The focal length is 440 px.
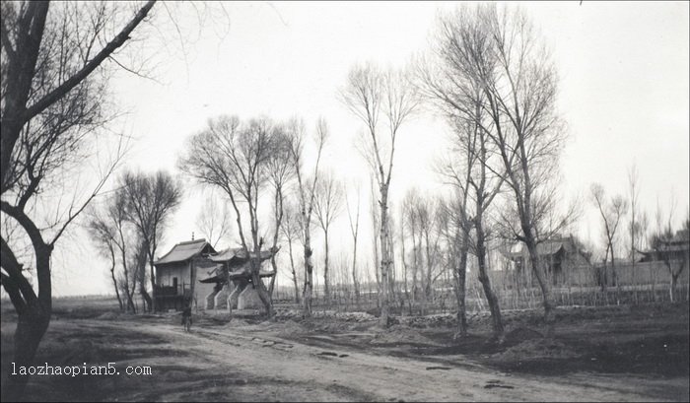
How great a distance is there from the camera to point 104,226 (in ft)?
129

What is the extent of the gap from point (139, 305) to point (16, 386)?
198ft

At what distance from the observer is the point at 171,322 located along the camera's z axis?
94.3 ft

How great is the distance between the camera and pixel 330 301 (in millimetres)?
42344

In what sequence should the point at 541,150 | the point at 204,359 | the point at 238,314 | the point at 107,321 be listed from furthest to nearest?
the point at 238,314, the point at 107,321, the point at 541,150, the point at 204,359

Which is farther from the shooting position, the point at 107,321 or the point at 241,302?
the point at 241,302

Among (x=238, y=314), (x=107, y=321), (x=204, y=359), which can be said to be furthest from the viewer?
(x=238, y=314)

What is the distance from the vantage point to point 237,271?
41938mm

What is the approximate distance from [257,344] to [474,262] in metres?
19.3

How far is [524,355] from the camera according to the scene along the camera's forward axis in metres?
12.5

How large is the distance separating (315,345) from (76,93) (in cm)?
1179

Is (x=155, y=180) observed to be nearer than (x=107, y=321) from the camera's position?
No

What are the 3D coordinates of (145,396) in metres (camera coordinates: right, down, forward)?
(-3.47, 3.40, 7.74)

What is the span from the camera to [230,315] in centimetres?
3262

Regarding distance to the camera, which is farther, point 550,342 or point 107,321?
point 107,321

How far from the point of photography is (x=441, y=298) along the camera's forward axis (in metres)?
32.4

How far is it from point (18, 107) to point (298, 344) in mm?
13108

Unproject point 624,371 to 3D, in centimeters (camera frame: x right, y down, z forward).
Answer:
(618, 377, 984)

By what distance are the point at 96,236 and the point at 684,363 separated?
44.7 metres

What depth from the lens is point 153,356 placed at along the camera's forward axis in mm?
12859

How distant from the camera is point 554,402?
7.27m

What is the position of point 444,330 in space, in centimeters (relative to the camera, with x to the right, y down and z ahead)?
(460, 599, 2064)

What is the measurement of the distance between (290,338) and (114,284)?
27665 millimetres
